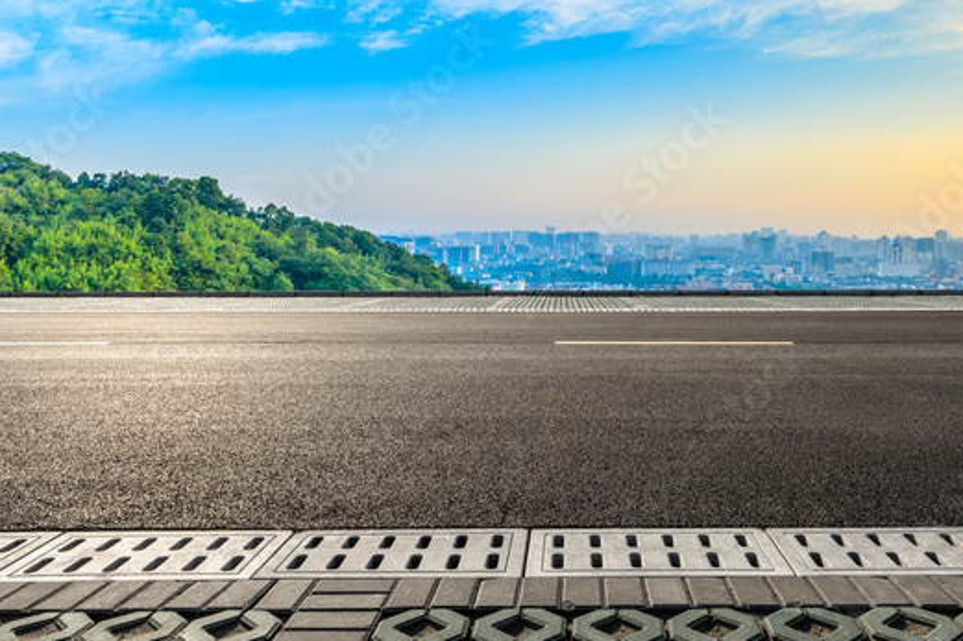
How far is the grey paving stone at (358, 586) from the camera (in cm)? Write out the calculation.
Endpoints: (314, 586), (393, 586)
True span ≈ 25.0 cm
Span in the image = 393 - 314 = 79 px
Focal length ≈ 920 px
Depth = focal length · true span / span in the image = 920 · 25.0 / 79 = 291.1 cm
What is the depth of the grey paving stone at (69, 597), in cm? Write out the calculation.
Endpoints: (32, 609), (106, 582)
True span ≈ 24.4 cm
Span in the image = √((106 - 32)² + (609 - 582)²) = 79 px
Depth = focal length · true span / span in the image = 920 · 24.4 / 79 = 284.2 cm
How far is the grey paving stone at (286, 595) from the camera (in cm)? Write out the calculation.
Endpoints: (253, 606), (312, 581)
True span ≈ 19.8 cm
Span in the image = √((312 - 253)² + (606 - 581)²) = 64 px
Depth = focal length · true span / span in the image = 920 · 19.8 / 64 = 284.6 cm
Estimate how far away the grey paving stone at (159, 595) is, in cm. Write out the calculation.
Endpoints: (120, 608), (191, 582)
True span ≈ 23.5 cm
Span in the image = √((191 - 120)² + (608 - 582)²) = 76 px
Depth = focal length · true span / span in the image = 920 · 23.5 / 76 = 284.5 cm
